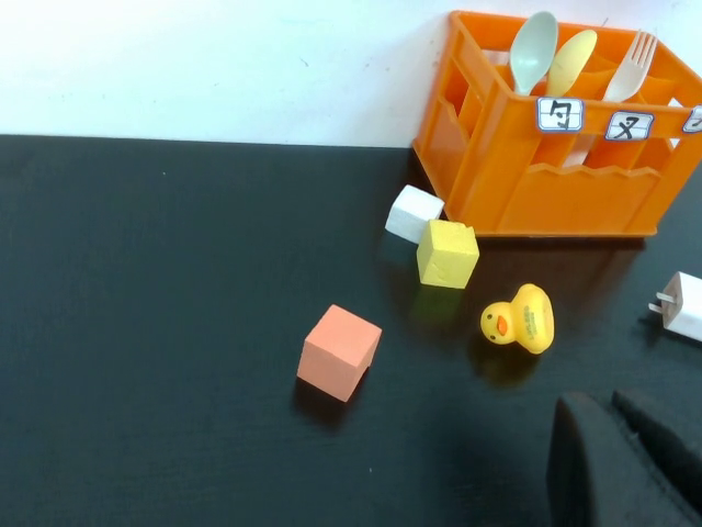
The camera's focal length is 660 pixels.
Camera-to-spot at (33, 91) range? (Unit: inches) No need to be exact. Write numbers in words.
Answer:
Twenty-one inches
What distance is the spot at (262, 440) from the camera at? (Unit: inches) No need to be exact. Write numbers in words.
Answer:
Fifteen inches
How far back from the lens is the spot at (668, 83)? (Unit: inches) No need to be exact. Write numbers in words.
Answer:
Twenty-three inches
